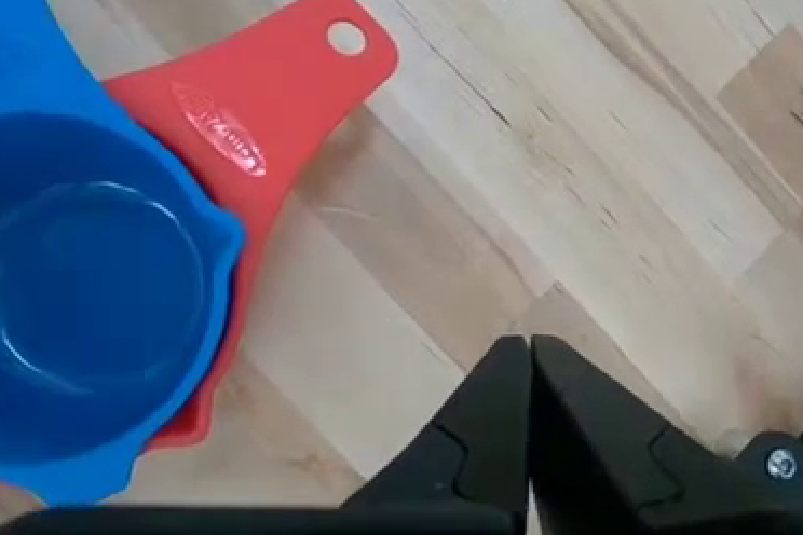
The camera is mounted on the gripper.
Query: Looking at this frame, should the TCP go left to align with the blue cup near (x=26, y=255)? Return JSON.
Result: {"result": true}
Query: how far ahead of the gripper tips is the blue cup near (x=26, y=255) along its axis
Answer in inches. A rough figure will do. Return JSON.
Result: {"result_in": 3}
